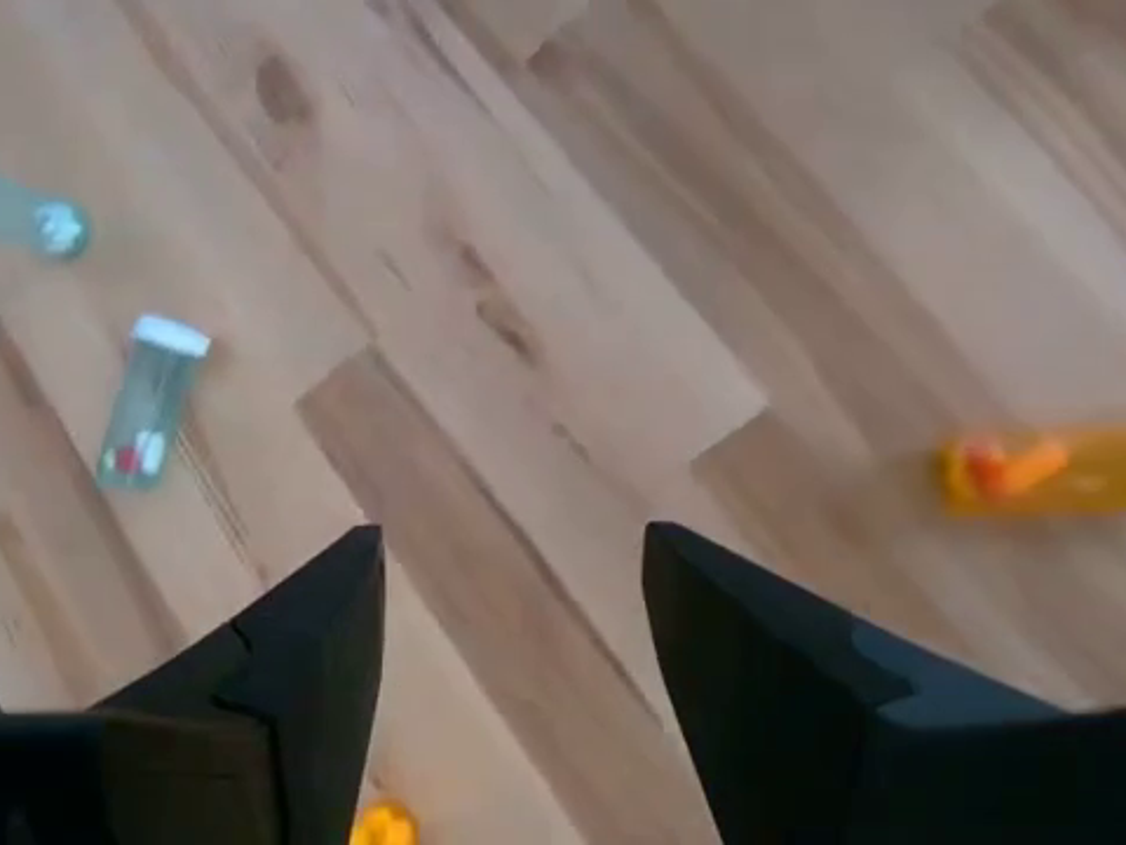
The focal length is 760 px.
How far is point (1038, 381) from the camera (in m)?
0.22
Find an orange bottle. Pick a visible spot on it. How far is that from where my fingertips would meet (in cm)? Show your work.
Where the fingertips would meet: at (527, 552), depth ≈ 10.9 cm
Orange bottle: at (1073, 470), depth ≈ 21.5 cm
Ahead = object depth − fingertip depth = 21.5 − 10.9 = 10.6 cm
Right of the fingertips ≈ 16.7 cm
Down from the fingertips ≈ -0.5 cm
Distance = √(ahead² + right² + down²) = √(10.6² + 16.7² + (-0.5)²) = 19.8 cm
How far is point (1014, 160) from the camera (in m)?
0.22
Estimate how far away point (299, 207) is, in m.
0.28
